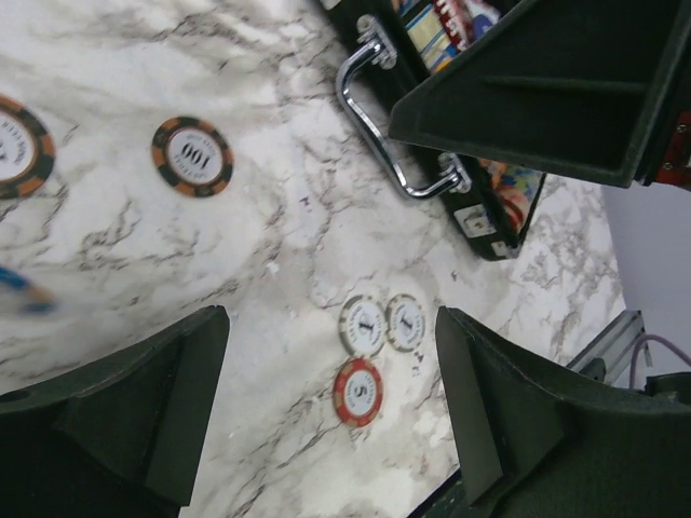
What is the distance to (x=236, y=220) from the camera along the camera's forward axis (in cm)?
21.7

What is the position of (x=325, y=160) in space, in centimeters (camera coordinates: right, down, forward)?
(-1.5, -6.5, 26.5)

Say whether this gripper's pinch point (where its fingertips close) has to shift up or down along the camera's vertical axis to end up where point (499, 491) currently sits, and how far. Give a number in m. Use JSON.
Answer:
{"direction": "down", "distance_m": 0.029}

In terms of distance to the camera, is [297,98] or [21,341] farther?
[297,98]

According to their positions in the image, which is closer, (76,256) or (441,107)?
(441,107)

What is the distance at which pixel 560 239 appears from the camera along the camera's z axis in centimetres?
51.3

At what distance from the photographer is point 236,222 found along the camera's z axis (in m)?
0.22

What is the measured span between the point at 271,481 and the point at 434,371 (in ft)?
0.48

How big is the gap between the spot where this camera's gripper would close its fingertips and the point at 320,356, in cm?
10.0

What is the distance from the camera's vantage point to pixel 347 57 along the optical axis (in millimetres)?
290

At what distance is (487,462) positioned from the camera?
0.10m

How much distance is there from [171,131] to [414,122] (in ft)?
0.39

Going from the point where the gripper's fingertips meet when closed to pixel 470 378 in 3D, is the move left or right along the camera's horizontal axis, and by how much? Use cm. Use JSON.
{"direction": "right", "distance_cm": 3.8}

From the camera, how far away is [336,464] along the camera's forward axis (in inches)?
9.43

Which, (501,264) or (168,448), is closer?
(168,448)

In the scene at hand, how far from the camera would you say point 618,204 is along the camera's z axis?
0.66 m

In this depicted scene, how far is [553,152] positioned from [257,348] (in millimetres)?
160

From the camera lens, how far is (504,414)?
85mm

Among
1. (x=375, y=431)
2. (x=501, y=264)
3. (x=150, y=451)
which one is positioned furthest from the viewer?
(x=501, y=264)

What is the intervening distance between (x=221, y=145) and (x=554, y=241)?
42.0cm

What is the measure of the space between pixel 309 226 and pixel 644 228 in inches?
24.23

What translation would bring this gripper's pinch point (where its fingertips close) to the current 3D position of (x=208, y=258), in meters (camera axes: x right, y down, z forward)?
(-0.061, -0.022, 0.055)

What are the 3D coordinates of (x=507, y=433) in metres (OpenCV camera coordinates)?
(0.032, 0.034, 0.084)

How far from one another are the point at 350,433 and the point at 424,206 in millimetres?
176

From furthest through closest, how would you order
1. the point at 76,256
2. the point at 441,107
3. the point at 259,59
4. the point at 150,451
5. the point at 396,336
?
the point at 396,336 > the point at 259,59 > the point at 76,256 > the point at 441,107 > the point at 150,451

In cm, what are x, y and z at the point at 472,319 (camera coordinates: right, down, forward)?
(3.7, 1.7, 12.6)

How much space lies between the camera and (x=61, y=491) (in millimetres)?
65
